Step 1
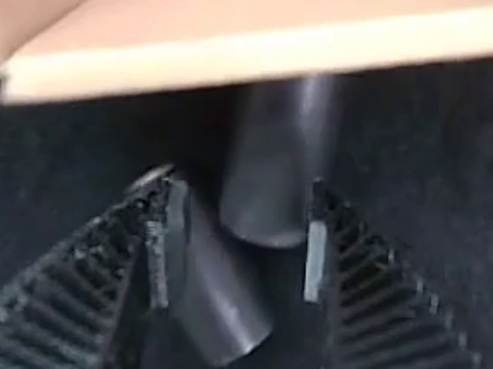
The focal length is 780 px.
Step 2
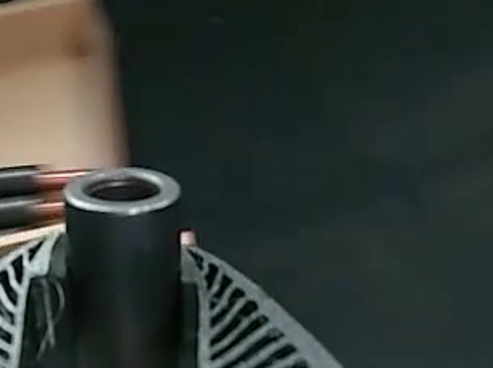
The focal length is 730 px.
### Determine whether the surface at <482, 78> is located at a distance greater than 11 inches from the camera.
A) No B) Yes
B

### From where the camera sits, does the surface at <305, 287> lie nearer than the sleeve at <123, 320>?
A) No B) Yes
A

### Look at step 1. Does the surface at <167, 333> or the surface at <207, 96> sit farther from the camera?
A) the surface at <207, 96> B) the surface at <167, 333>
B

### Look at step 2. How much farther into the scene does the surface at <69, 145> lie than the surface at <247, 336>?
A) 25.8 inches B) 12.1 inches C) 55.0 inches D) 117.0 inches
B

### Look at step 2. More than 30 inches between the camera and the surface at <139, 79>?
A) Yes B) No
B

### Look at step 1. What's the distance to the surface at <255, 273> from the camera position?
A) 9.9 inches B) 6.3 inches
B

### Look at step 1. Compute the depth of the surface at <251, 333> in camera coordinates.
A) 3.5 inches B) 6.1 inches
B

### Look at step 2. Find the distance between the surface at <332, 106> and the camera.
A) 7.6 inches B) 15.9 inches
B

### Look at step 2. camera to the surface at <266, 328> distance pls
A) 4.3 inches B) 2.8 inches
A

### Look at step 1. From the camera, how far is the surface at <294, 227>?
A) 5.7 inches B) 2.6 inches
A

